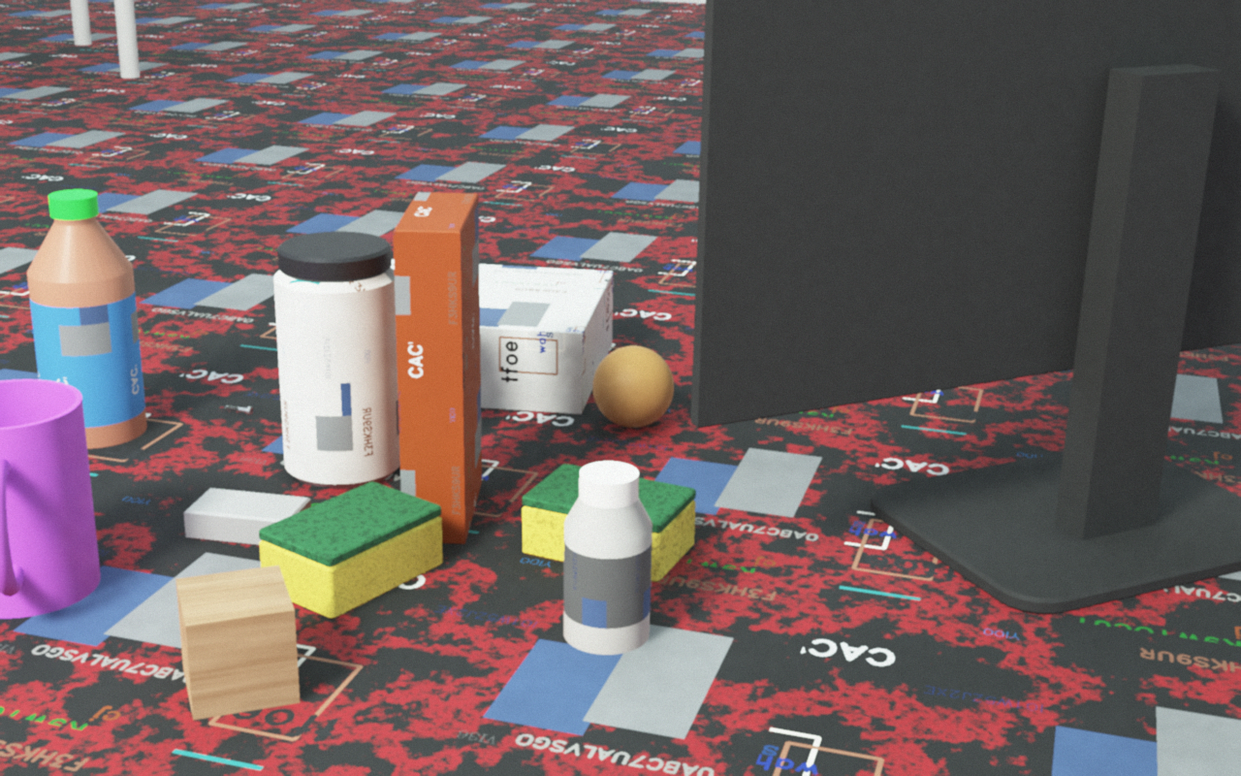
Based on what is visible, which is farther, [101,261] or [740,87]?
[101,261]

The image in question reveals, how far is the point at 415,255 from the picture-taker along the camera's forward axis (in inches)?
34.54

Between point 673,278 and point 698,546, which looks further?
point 673,278

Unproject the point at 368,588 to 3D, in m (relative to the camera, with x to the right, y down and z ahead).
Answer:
(-0.136, 0.108, 0.863)

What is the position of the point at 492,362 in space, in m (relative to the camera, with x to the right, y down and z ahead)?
(-0.091, -0.018, 1.135)

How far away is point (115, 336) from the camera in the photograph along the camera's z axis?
105.0 centimetres

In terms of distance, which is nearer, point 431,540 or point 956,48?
point 956,48

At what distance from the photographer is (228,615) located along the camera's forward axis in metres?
0.747

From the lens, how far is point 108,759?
72.1 cm

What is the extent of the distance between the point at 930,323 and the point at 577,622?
0.822 ft

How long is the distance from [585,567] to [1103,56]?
39.1 centimetres

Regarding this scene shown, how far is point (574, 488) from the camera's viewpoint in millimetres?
926

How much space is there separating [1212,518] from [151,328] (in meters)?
0.826

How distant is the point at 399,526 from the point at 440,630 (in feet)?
0.219

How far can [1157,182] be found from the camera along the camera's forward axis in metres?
0.870

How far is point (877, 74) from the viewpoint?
80.3 cm

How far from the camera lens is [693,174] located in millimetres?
1893
